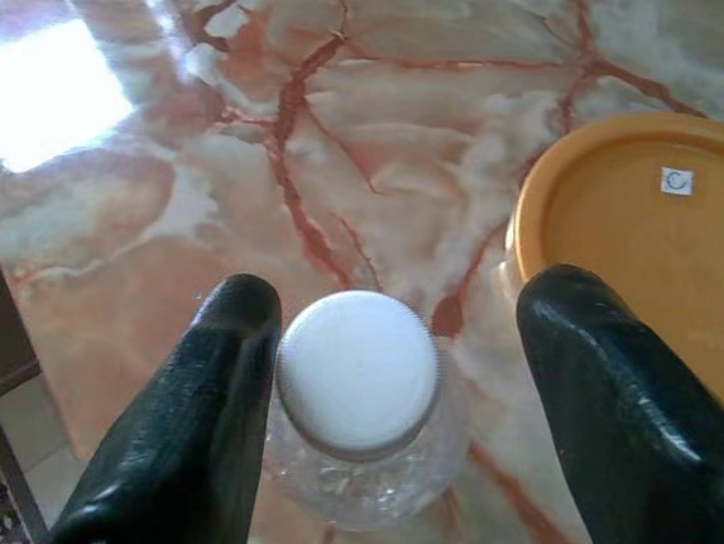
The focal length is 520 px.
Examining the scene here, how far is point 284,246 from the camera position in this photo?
24.6 centimetres

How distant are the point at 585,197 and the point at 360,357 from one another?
13.9cm

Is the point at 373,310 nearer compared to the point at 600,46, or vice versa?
the point at 373,310

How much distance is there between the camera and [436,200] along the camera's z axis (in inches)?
10.10

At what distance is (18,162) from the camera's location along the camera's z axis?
0.890 ft

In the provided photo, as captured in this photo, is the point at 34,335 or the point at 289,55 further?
the point at 289,55

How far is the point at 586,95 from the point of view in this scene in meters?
0.29

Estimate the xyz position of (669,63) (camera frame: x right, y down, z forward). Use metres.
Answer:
(0.182, -0.123, 0.301)

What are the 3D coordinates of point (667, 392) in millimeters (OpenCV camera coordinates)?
(37, 14, 61)

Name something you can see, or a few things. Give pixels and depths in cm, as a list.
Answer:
- white screw cap (356, 371): 9.4 cm

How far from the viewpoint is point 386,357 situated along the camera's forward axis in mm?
95

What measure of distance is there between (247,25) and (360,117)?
10.3cm

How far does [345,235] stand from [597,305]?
0.565 feet

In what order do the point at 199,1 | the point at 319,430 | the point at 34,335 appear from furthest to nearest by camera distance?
the point at 199,1 → the point at 34,335 → the point at 319,430

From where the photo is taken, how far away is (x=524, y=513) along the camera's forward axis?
195 millimetres

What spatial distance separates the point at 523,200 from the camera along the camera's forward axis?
190 millimetres

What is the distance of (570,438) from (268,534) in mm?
150

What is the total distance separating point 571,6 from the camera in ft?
1.07
